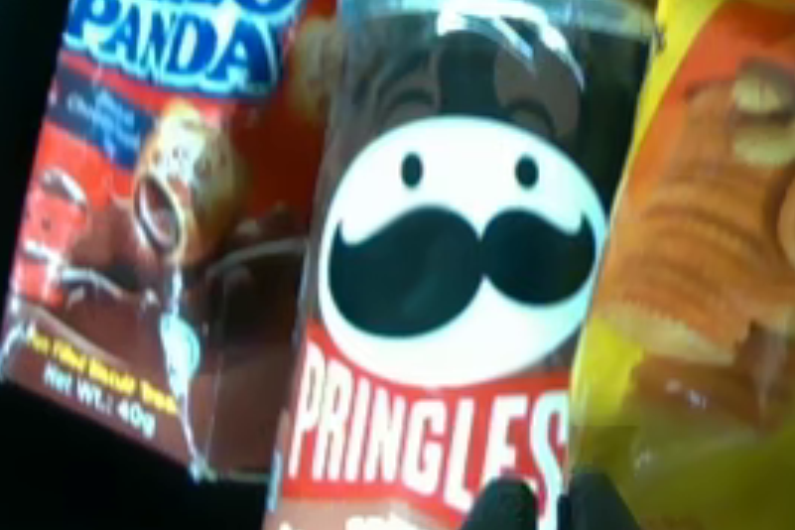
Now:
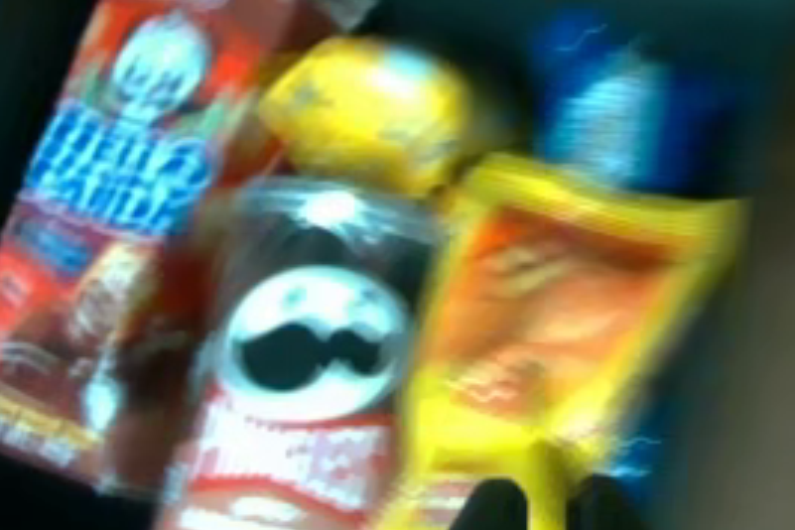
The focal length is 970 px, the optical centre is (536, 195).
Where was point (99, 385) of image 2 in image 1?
[177, 322]
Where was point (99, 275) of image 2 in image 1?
[157, 159]
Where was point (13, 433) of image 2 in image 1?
[86, 387]
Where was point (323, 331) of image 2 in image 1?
[466, 228]
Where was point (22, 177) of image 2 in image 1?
[64, 24]
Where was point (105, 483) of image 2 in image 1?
[198, 469]
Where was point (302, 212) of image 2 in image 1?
[412, 31]
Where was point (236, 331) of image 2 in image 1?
[334, 235]
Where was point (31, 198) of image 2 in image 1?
[74, 52]
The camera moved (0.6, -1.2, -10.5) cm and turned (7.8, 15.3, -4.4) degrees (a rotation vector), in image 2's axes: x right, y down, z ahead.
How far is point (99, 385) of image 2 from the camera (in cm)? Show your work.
In image 1: (177, 322)
Lens distortion: small
Corrected for the turn = (177, 322) rotated by (-7.8, -15.3, 4.4) degrees = (-192, 447)
Parallax in x = -192 - 99 = -291 px
Pixels from centre = -192 - 536 = -728 px
Depth = (focal length * move right - pixels from centre * move ahead) / parallax = (970 * 0.6 - (-728) * (-10.5)) / (-291) = (582 - 7644) / (-291) = -7062 / (-291) = 24.3 cm
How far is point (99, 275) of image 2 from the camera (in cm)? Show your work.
In image 1: (157, 159)
Lens distortion: small
Corrected for the turn = (157, 159) rotated by (-7.8, -15.3, 4.4) degrees = (-188, 252)
Parallax in x = -188 - 99 = -287 px
Pixels from centre = -188 - 536 = -724 px
Depth = (focal length * move right - pixels from centre * move ahead) / parallax = (970 * 0.6 - (-724) * (-10.5)) / (-287) = (582 - 7602) / (-287) = -7020 / (-287) = 24.5 cm
